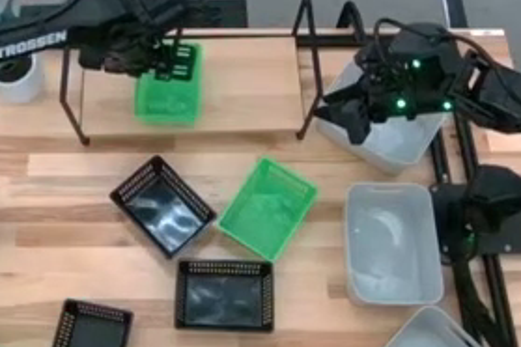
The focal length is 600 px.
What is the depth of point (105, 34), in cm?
76.2
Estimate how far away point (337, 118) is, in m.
0.865
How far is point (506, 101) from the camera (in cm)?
71.9
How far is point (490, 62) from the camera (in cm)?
76.0
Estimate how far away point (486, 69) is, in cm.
75.2
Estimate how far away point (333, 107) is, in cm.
85.7
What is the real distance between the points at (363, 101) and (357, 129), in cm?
4.0
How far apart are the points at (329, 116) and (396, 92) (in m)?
0.103
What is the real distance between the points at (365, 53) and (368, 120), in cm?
9.1
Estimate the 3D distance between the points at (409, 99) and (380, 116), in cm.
5.3
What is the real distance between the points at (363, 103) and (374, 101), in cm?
4.3
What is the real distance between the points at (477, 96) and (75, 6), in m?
0.512
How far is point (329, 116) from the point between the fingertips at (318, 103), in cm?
4.9
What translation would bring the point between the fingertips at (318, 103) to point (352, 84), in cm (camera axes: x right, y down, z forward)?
4.8, -2.8, -1.2
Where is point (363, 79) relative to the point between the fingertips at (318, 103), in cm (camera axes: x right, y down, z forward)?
6.2, -3.6, -2.4
